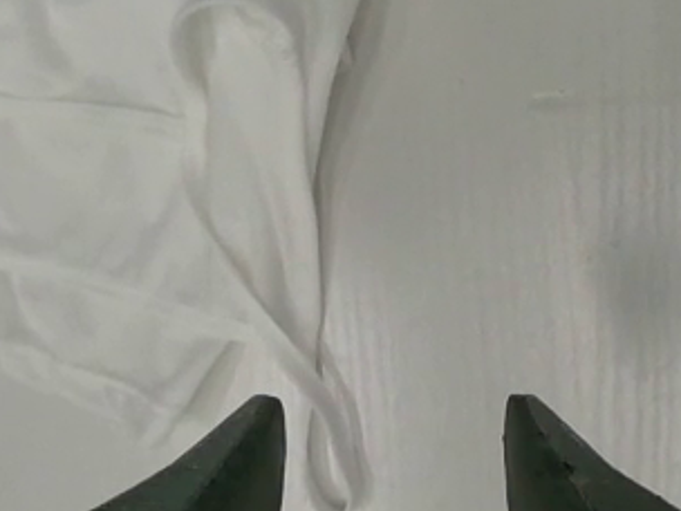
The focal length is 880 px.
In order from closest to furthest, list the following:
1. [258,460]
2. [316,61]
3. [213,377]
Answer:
[258,460] → [316,61] → [213,377]

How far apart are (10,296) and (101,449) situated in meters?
0.07

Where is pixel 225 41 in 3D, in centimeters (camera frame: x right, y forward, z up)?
(-3.6, 28.5, 6.8)

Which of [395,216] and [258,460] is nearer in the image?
[258,460]

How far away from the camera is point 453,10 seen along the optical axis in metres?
0.26

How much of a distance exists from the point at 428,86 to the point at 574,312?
8.2cm

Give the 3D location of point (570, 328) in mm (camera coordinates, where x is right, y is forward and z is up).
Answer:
(68, 256, -22)

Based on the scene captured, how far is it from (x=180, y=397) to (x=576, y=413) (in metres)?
0.15

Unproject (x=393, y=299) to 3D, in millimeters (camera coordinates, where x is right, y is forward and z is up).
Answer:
(17, 284, -14)

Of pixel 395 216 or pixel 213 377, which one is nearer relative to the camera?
pixel 395 216

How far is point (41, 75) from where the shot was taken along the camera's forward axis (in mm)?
339

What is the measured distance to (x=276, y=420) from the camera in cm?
13.3

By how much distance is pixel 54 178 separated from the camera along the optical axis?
0.34m

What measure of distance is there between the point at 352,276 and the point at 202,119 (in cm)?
7.4

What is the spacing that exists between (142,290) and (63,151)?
0.06 metres

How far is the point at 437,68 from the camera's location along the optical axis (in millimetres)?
268

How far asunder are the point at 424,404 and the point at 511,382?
0.03m

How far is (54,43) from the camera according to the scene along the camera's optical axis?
33.6cm

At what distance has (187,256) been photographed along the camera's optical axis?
31.7cm

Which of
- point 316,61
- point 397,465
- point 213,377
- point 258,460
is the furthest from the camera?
point 213,377

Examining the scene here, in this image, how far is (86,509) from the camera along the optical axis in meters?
0.36

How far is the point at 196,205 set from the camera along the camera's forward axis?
1.017 ft

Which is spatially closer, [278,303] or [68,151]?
[278,303]
